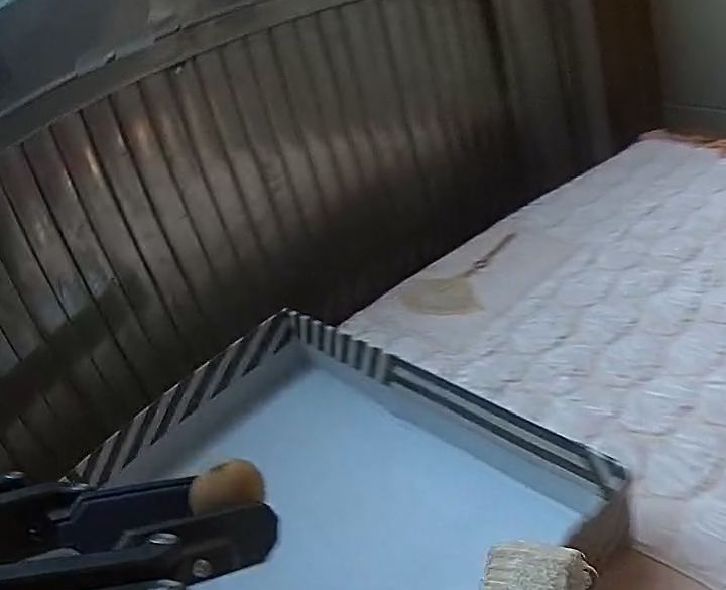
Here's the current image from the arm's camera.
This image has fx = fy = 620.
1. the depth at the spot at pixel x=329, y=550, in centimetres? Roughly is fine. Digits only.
23
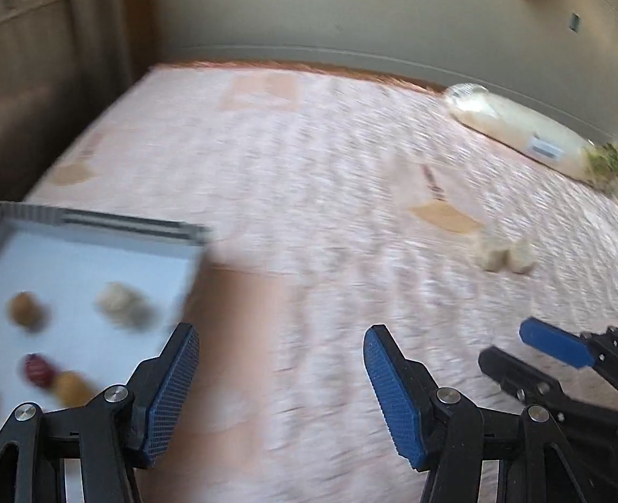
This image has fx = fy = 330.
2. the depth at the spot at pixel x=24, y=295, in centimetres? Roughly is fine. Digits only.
16
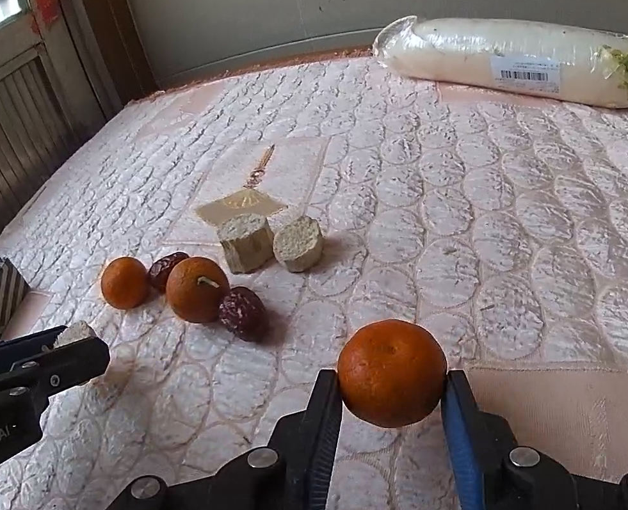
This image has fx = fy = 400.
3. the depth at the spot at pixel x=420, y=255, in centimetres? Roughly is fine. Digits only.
19
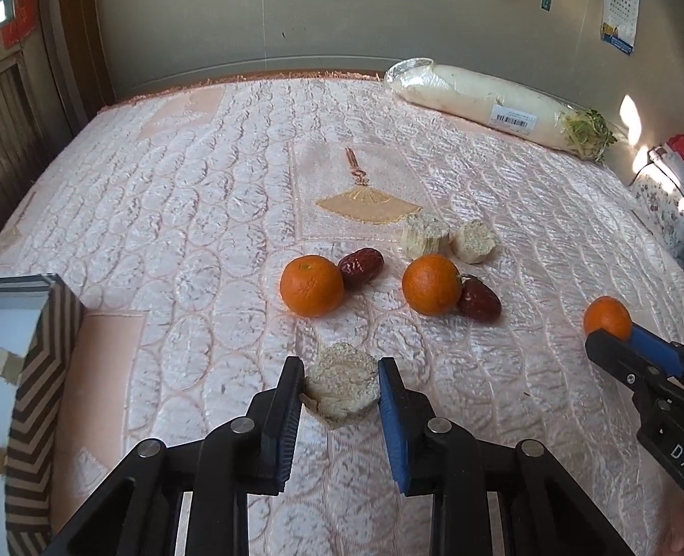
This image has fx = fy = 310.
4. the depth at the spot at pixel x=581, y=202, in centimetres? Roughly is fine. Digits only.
26
